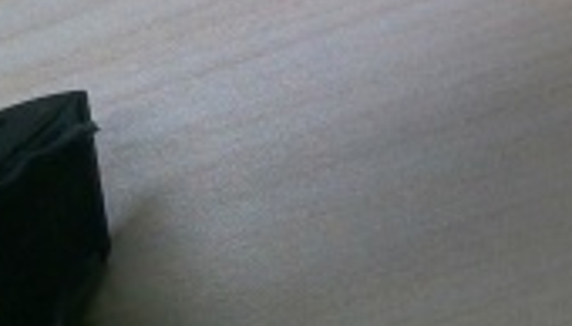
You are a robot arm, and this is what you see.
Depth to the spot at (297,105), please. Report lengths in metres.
0.113 m
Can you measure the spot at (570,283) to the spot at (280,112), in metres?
0.049 m
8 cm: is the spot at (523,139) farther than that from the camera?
yep
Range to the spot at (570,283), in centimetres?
9.8 cm
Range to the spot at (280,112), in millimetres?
113 mm
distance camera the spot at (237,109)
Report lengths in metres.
0.114 m
